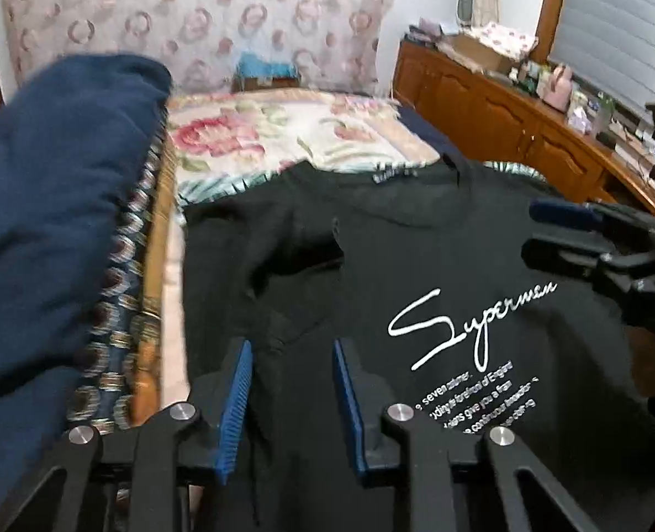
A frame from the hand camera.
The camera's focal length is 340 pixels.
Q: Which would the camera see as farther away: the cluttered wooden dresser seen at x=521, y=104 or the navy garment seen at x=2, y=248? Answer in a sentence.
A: Between the cluttered wooden dresser seen at x=521, y=104 and the navy garment seen at x=2, y=248, the more distant from the lens is the cluttered wooden dresser.
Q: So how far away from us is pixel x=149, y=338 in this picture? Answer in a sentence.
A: Pixel x=149, y=338 sits 14.8 cm from the camera.
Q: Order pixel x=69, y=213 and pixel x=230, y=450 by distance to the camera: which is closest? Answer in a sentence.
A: Of pixel x=69, y=213 and pixel x=230, y=450, the lower depth value goes to pixel x=230, y=450.
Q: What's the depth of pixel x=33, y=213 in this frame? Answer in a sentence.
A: The z-distance from the camera to pixel x=33, y=213 is 11.3 cm.
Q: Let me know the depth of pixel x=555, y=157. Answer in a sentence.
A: The camera sees pixel x=555, y=157 at a depth of 118.8 cm.
